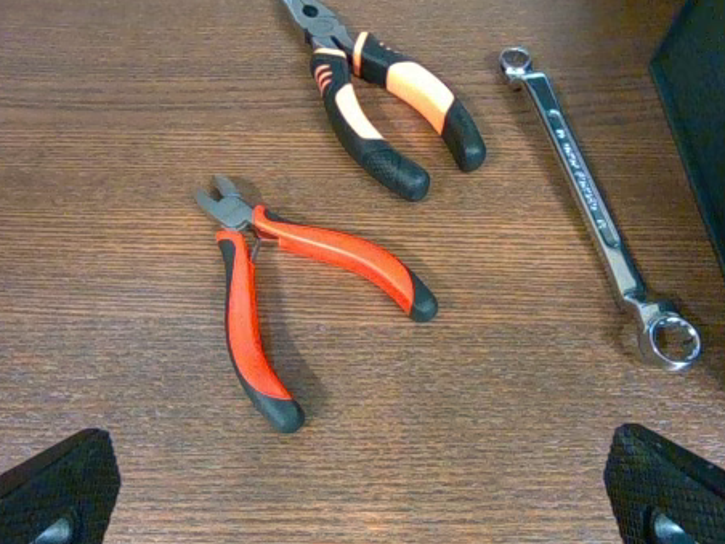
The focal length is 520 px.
I want the depth gap: how far behind point (x=701, y=535) is point (x=119, y=365)? 12.2 cm
What's nearer the camera in this picture, point (x=0, y=87) or point (x=591, y=180)? point (x=591, y=180)
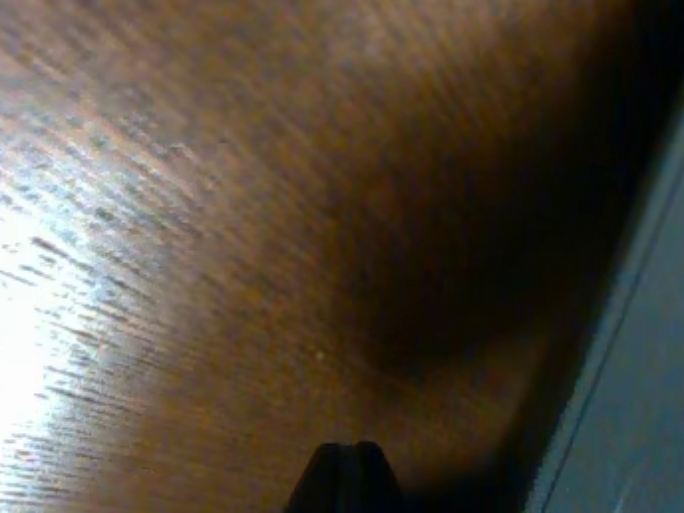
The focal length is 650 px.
I want the depth gap: how far behind point (x=243, y=323) is point (x=418, y=342)? 2.4 cm
What's nearer the camera in this picture, point (x=287, y=54) or point (x=460, y=410)? point (x=287, y=54)
